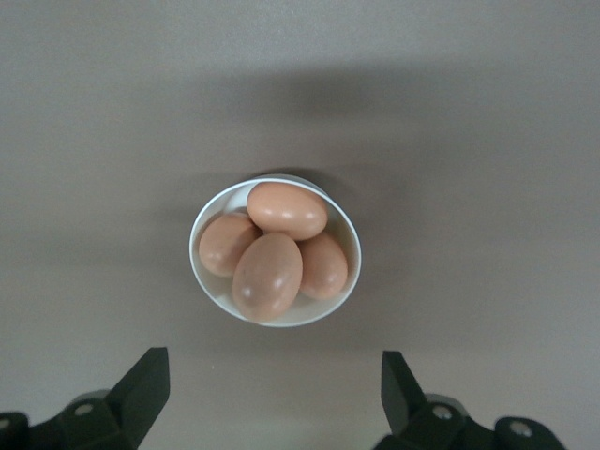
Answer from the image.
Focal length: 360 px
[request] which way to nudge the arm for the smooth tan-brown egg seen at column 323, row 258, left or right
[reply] right
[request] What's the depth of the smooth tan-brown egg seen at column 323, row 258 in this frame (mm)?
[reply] 252 mm
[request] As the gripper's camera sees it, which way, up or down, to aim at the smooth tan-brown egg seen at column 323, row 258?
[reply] up
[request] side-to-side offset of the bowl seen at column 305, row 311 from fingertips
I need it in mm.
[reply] right by 14 mm
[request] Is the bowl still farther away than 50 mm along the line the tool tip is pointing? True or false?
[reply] true
